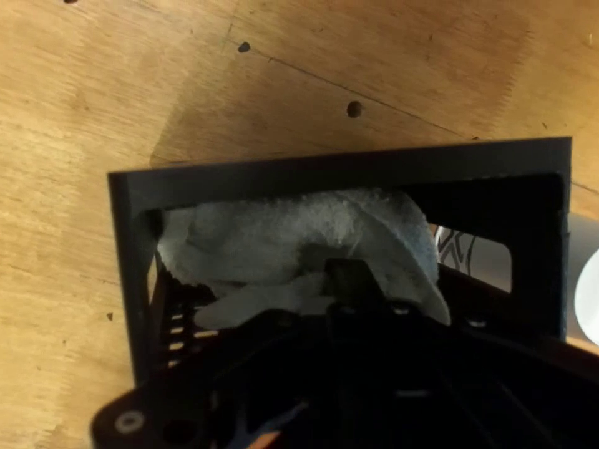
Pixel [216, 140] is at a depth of 24.7cm.
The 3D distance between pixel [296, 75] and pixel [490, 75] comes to 11.7cm.
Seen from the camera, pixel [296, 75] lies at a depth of 25.2cm.
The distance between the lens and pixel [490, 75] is 27.9cm.
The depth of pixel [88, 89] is 22.8cm.
